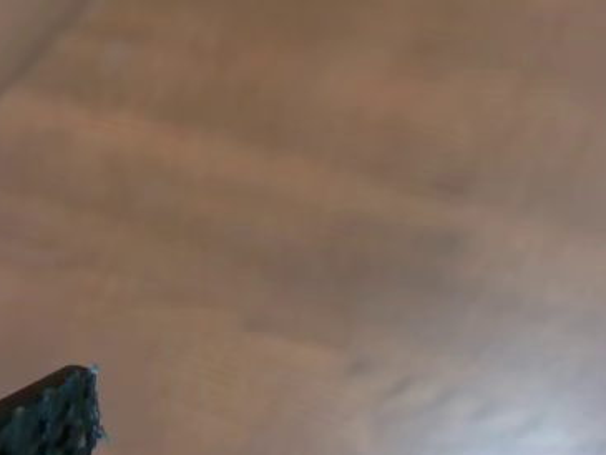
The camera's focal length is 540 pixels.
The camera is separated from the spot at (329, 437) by 391 mm.
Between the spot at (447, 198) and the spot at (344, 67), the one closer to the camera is the spot at (447, 198).
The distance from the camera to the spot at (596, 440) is 361 mm.
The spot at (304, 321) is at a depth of 436 mm.
